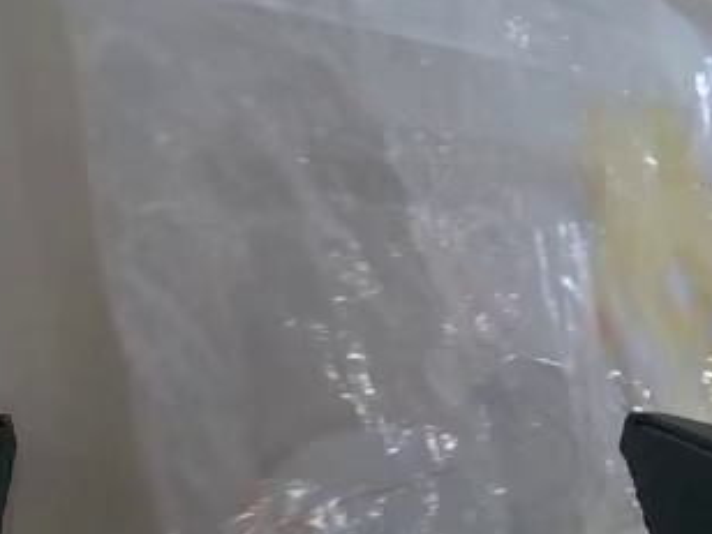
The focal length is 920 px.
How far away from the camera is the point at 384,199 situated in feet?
0.494

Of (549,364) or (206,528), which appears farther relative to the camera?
(549,364)

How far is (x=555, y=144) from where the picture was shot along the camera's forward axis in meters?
0.199

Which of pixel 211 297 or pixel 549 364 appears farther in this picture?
pixel 549 364

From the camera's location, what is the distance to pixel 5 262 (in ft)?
0.348

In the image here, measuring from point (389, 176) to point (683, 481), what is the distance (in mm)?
75

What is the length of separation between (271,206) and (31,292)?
0.039 metres

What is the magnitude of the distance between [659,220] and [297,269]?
0.124m

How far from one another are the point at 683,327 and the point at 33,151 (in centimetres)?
16.2

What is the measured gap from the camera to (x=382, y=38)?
0.533 ft

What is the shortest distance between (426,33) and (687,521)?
0.108 m

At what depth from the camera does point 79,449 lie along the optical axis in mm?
104

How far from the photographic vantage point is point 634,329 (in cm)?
20.4

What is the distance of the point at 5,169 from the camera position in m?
0.110

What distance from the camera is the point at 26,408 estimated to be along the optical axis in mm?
102

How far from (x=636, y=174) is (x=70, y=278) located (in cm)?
15.3

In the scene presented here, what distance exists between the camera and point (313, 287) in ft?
0.438

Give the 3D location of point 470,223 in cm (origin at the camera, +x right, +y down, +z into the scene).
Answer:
(2.0, -0.7, 16.7)

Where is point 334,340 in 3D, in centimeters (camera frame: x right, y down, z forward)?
(-0.3, 1.1, 13.4)

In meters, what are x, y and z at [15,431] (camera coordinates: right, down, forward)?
(-0.039, 0.019, 0.100)
